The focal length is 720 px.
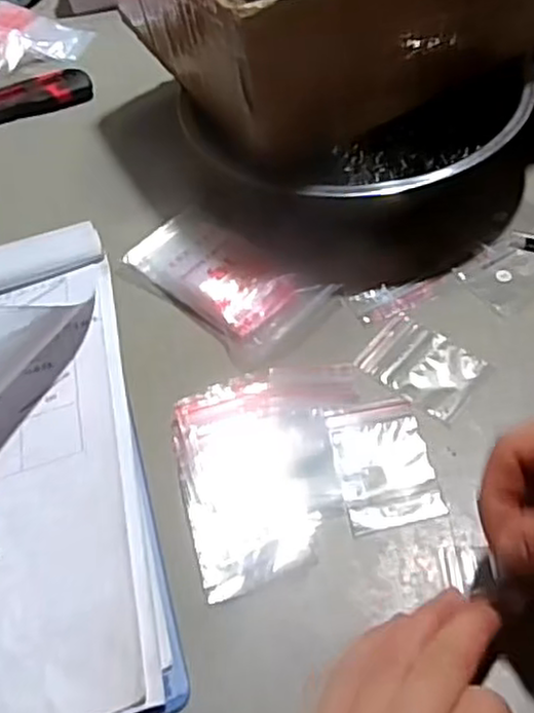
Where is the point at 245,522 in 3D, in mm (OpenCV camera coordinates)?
(-10, 82, 388)

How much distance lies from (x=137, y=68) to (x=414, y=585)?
1.738ft

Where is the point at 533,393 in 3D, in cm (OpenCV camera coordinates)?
(15.1, 2.0, 40.5)

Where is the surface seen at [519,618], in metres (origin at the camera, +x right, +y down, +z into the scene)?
(0.115, 0.117, 0.343)

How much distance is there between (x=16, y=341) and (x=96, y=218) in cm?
16.2

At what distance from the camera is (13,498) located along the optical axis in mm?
411

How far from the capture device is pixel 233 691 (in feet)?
1.140

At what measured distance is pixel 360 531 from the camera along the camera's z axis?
0.380m

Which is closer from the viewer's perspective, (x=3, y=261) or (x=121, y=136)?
(x=3, y=261)

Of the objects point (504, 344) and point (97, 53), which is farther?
point (97, 53)

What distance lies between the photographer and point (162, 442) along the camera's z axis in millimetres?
425

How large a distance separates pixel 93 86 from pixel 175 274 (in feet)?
0.905

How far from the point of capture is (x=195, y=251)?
18.95 inches

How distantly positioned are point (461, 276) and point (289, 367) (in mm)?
130

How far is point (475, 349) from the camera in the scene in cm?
42.9

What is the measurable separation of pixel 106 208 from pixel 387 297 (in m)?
0.233

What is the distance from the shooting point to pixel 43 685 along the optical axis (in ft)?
1.153

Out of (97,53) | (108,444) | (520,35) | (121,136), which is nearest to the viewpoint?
(108,444)

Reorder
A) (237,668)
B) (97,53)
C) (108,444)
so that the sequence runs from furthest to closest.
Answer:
(97,53) > (108,444) > (237,668)

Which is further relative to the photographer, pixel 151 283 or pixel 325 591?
pixel 151 283

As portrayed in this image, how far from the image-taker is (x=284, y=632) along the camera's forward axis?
358 mm

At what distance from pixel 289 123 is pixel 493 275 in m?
0.166

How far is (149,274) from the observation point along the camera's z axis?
19.50 inches
